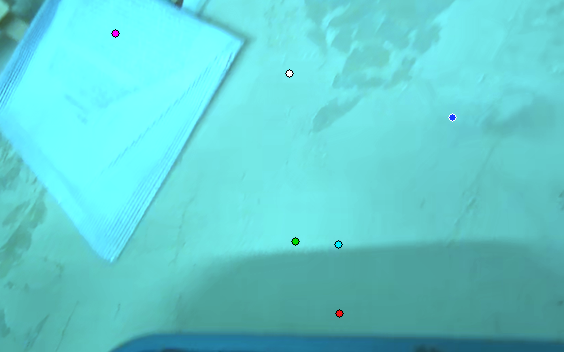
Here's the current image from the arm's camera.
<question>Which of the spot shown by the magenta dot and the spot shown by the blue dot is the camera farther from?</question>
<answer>The spot shown by the magenta dot</answer>
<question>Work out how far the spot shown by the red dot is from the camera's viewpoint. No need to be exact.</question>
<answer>24 cm</answer>
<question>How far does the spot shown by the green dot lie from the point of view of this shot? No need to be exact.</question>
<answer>27 cm</answer>
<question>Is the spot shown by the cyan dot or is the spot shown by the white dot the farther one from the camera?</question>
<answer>The spot shown by the white dot</answer>
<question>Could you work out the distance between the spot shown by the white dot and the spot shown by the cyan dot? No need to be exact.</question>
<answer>12 cm</answer>
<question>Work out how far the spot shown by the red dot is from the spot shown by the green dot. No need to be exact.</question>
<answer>4 cm</answer>
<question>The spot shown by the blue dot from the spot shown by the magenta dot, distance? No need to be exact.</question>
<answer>28 cm</answer>
